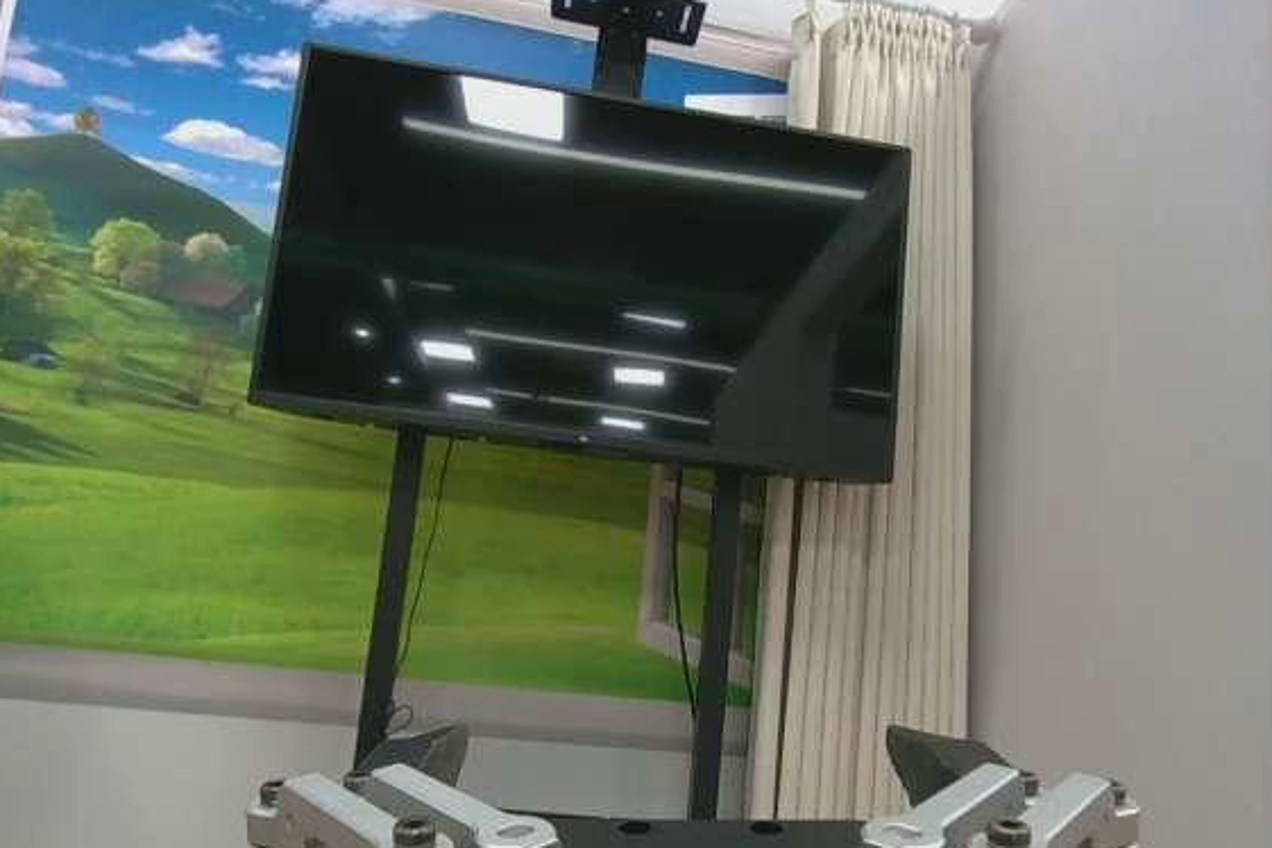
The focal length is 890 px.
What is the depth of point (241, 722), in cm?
140.0
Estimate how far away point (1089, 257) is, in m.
1.33
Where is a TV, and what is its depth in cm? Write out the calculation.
Position in the image: (518, 261)
Edge pixels: (278, 225), (898, 323)
Span in pixels = sqrt((898 - 278)**2 + (323 - 225)**2) = 628 px
Physical span ~ 93.5 cm
Depth = focal length * physical span / span in pixels = 890 * 93.5 / 628 = 132.5 cm
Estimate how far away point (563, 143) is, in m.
1.33
